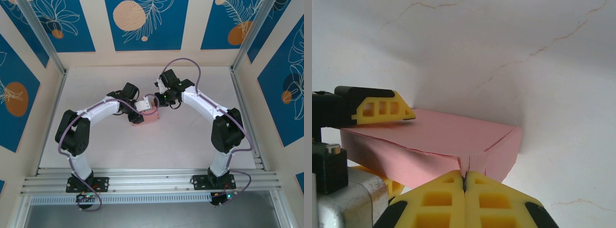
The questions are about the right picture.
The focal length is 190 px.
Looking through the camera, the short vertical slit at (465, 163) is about 0.094 meters away.
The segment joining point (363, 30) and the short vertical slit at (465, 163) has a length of 0.309 meters.
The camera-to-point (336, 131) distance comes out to 0.337 meters.
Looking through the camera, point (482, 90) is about 0.230 meters away.
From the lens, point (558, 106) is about 0.199 meters away.
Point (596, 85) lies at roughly 0.185 meters from the camera.
